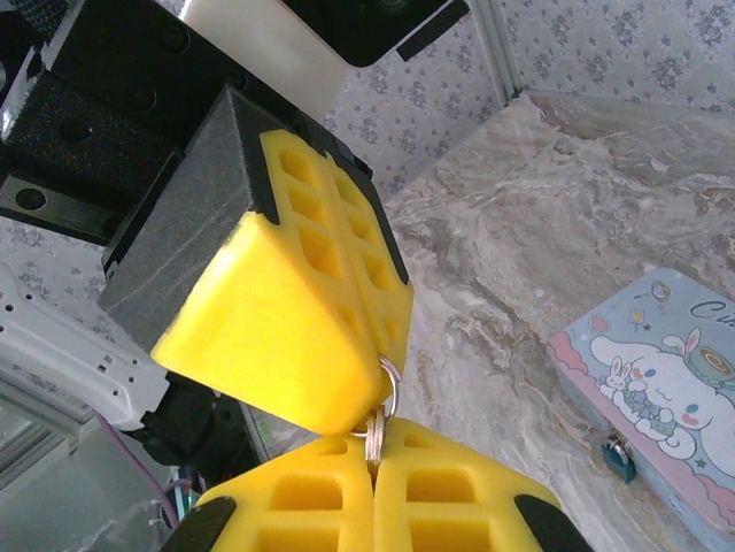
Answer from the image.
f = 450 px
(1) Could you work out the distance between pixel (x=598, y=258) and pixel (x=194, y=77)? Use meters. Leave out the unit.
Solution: 0.505
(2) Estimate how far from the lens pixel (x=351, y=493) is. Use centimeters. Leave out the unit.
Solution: 6.5
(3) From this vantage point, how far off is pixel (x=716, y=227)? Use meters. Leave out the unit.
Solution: 0.466
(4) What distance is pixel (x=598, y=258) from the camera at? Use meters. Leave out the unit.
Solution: 0.508
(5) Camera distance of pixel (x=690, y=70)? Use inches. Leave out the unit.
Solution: 23.3
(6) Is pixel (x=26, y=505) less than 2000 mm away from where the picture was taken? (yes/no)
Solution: yes
